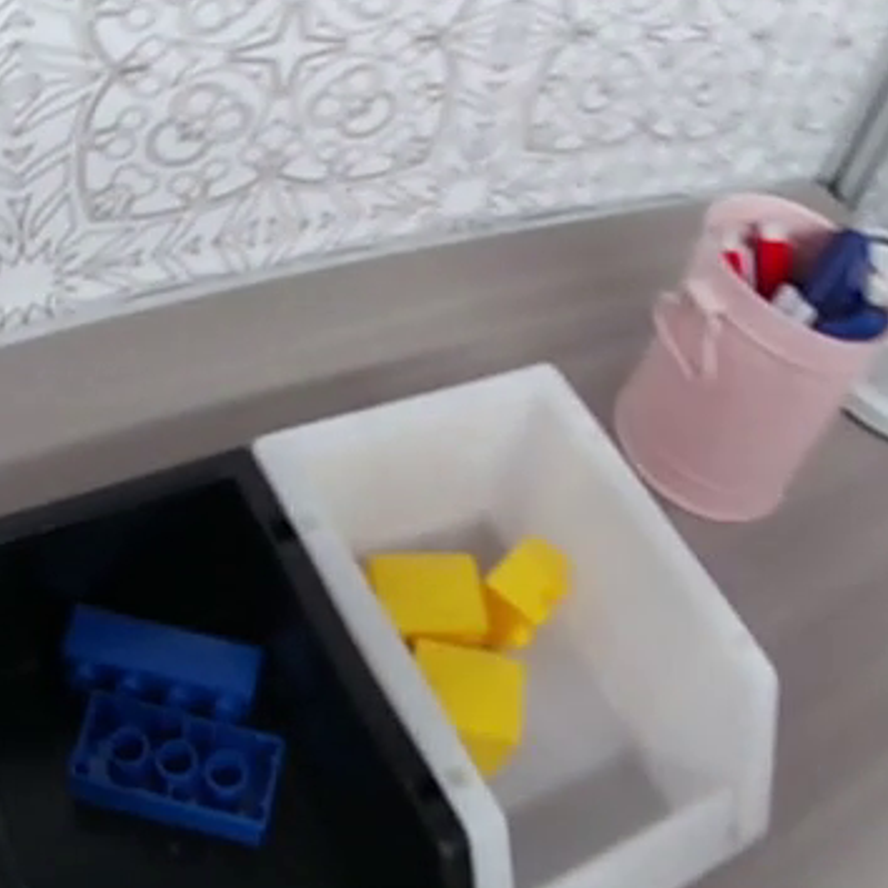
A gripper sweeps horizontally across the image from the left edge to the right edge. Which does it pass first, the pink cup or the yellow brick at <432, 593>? the yellow brick
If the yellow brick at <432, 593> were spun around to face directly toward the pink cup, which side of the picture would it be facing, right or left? right
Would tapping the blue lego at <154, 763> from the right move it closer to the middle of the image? no
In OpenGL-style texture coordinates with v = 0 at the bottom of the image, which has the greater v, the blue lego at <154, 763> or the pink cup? the pink cup
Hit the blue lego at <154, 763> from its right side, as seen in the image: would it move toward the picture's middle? no
